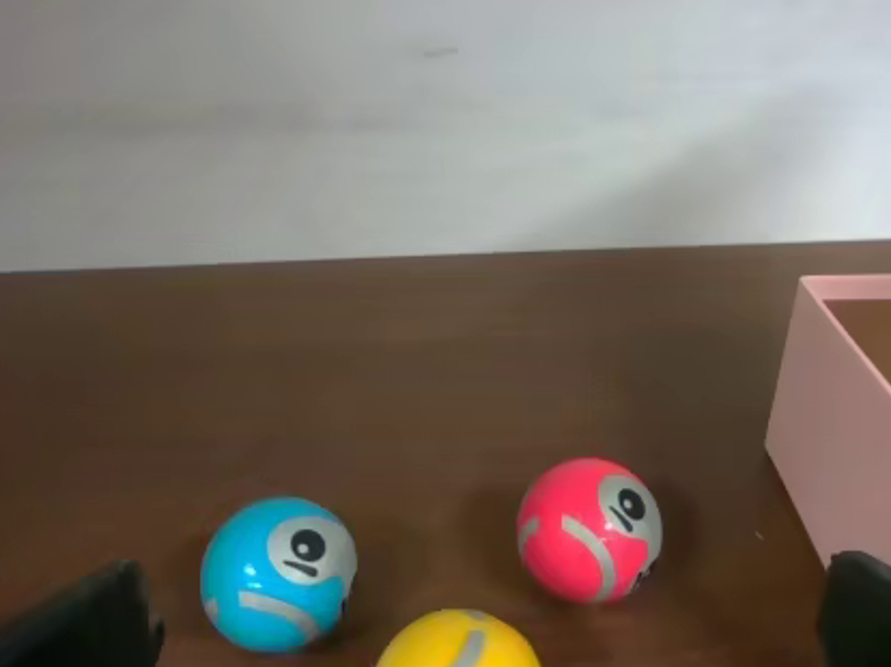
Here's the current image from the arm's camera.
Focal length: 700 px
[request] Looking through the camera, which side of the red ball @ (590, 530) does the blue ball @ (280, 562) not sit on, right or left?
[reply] right
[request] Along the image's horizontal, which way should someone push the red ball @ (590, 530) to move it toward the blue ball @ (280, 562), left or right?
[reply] left
